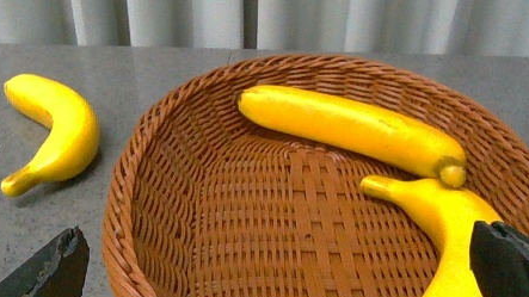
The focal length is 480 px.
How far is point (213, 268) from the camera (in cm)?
28.6
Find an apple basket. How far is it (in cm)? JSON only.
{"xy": [266, 279], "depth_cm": 28.0}
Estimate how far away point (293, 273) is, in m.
0.284
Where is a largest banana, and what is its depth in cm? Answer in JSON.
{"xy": [373, 130], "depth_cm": 36.0}
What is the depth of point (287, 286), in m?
0.276
